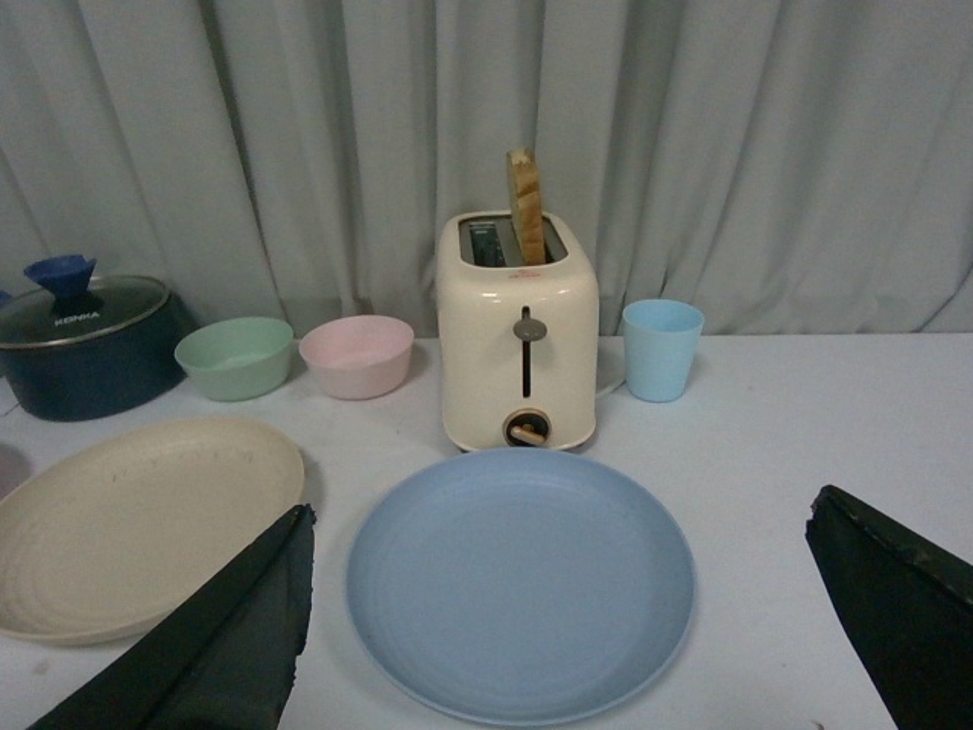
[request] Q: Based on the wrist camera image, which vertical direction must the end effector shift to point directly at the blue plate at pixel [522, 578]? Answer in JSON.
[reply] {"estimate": "down"}
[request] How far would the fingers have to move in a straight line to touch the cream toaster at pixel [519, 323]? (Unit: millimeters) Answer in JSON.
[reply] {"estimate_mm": 349}
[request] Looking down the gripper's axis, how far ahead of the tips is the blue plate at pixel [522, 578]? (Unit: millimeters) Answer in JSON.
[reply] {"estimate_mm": 209}
